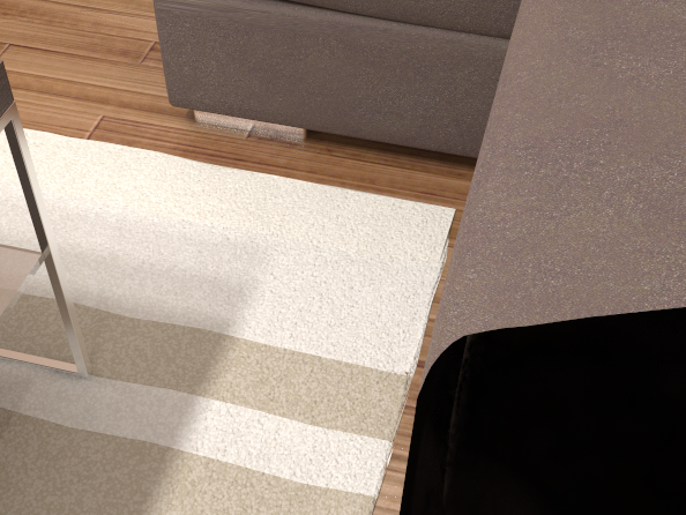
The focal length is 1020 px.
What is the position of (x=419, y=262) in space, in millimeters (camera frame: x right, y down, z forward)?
(127, 9, 1683)

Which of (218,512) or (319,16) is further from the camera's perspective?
(319,16)

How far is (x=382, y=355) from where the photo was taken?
5.09 ft

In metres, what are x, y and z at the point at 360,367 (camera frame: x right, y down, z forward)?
(0.03, 0.16, 1.53)

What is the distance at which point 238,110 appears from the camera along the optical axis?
1.86m

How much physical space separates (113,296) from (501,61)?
722mm

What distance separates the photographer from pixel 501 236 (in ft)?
3.10

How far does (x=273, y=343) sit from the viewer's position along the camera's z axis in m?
1.56

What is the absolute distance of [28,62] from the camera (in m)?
2.09

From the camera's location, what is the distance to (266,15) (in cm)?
169

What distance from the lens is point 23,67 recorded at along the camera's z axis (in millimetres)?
2074

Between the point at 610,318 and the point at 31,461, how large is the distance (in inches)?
31.5

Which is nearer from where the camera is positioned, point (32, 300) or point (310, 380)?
point (310, 380)

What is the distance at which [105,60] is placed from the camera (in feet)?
6.86

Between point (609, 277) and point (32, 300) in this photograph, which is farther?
point (32, 300)

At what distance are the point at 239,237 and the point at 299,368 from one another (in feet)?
0.98

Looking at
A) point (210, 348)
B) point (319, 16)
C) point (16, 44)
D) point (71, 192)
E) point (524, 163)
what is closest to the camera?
point (524, 163)

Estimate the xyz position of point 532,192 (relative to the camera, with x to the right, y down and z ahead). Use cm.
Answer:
(18, -6, 98)

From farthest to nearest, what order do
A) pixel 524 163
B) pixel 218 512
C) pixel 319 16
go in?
pixel 319 16 > pixel 218 512 > pixel 524 163

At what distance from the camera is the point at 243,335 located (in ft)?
5.16

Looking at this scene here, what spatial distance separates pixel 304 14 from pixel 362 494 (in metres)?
0.78

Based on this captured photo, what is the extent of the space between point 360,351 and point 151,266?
1.25 ft

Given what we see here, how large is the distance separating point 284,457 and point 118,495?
23 cm
